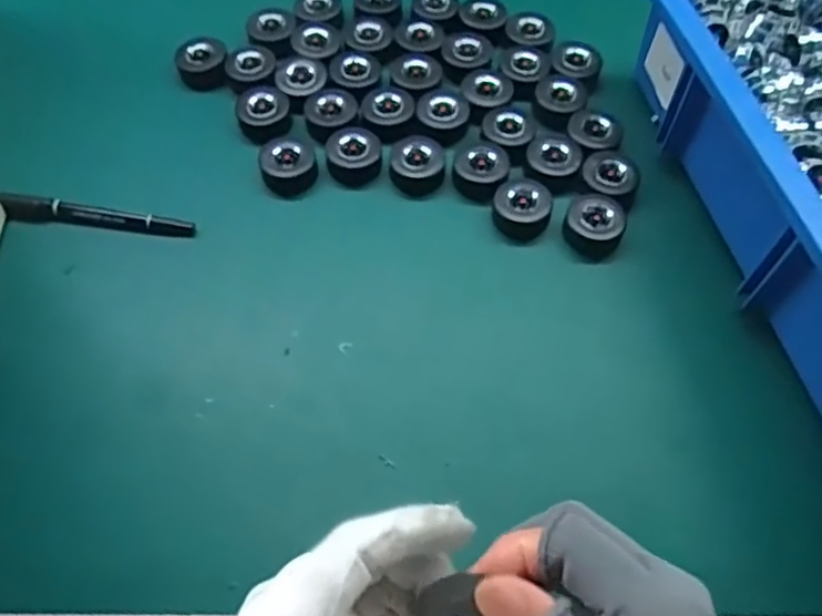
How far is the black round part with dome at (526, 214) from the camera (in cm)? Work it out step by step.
Edges: (523, 178), (523, 242)
Physical size ≈ 4.2 cm
Size in pixels = 242 - 178 = 64 px
Focal length ≈ 690 px
Depth = focal length × physical size / size in pixels = 690 × 4.2 / 64 = 45.3 cm
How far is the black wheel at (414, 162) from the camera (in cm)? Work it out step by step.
Edges: (416, 134), (416, 197)
Physical size ≈ 4.3 cm
Size in pixels = 197 - 134 = 63 px
Depth = focal length × physical size / size in pixels = 690 × 4.3 / 63 = 47.1 cm
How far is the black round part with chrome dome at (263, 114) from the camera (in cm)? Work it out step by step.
Edges: (262, 85), (262, 144)
Physical size ≈ 4.1 cm
Size in pixels = 144 - 85 = 59 px
Depth = focal length × physical size / size in pixels = 690 × 4.1 / 59 = 47.9 cm
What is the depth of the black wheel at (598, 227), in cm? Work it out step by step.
Edges: (595, 194), (595, 261)
Physical size ≈ 4.3 cm
Size in pixels = 261 - 194 = 67 px
Depth = focal length × physical size / size in pixels = 690 × 4.3 / 67 = 44.3 cm
